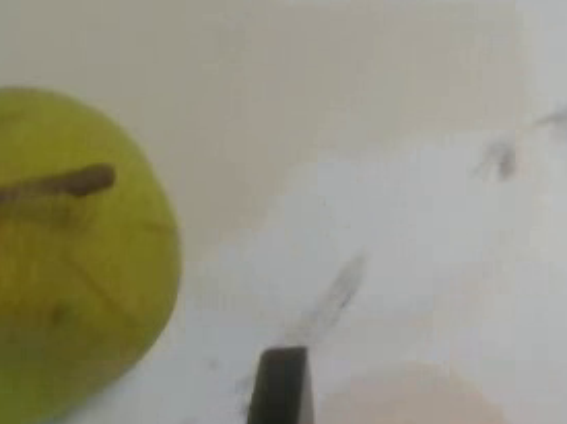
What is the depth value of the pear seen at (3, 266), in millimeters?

240mm.

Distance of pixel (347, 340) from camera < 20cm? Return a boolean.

False

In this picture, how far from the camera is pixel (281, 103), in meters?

0.334m.

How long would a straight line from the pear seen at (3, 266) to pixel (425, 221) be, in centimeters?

12.8cm.

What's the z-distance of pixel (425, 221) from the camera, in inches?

13.0in.

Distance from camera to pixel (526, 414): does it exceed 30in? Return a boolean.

False

